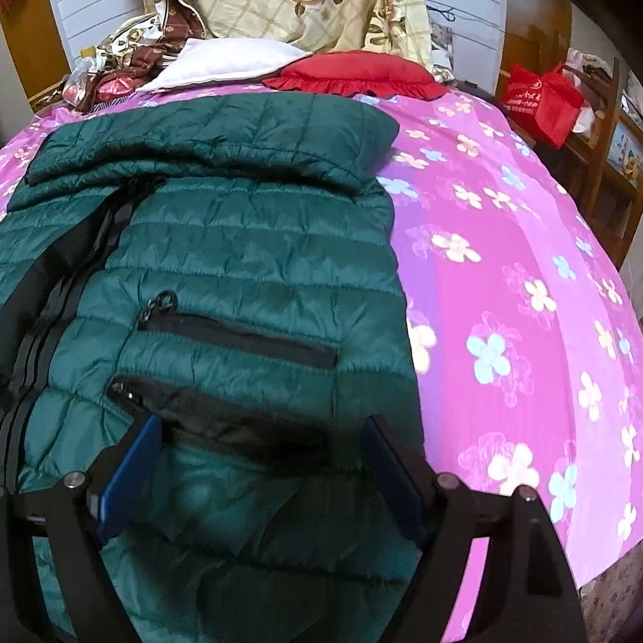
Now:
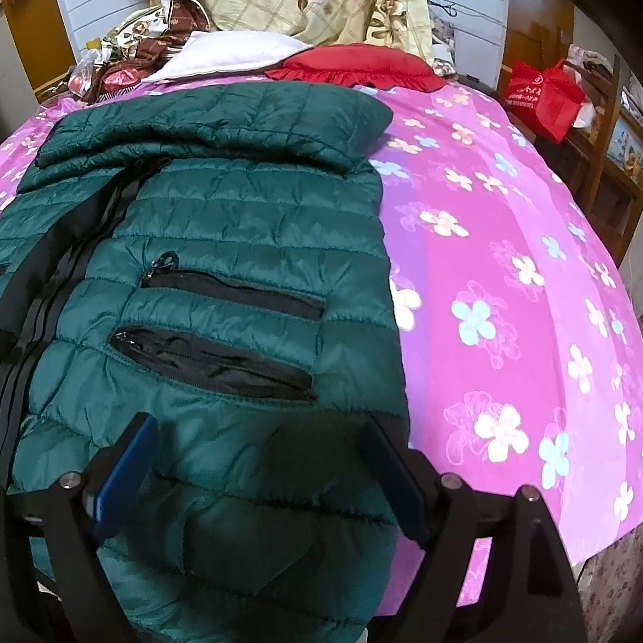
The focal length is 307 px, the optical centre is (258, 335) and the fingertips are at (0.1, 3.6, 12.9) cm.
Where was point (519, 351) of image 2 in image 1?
[532, 385]
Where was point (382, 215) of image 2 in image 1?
[393, 241]
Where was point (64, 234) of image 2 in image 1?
[55, 263]
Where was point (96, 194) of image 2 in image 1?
[88, 217]
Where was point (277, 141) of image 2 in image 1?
[280, 160]
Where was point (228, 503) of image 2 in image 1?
[241, 570]
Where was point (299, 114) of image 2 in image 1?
[303, 130]
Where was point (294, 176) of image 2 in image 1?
[299, 199]
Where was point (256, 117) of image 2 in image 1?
[257, 133]
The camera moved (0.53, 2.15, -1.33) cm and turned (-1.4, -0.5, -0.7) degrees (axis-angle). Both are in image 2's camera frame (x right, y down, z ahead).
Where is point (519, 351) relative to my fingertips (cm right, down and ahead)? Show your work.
Same point in image 1: (532, 385)
Lens distortion: too large to triangulate
Estimated depth ≈ 15.8 cm
Right of the camera ≈ 18.5 cm
Down from the camera ≈ 1.1 cm
From the fingertips = (right, down, depth) - fingertips = (18.5, 1.1, 15.8) - (0.1, 3.6, 12.9) = (18.4, -2.5, 2.9) cm
Would the fingertips close on that exact spot? no
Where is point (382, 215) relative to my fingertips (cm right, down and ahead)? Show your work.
Same point in image 1: (393, 241)
Lens distortion: too large to triangulate
Estimated depth ≈ 23.0 cm
Right of the camera ≈ 10.5 cm
Down from the camera ≈ -10.2 cm
From the fingertips = (right, down, depth) - fingertips = (10.5, -10.2, 23.0) - (0.1, 3.6, 12.9) = (10.4, -13.8, 10.1) cm
Would the fingertips close on that exact spot? no
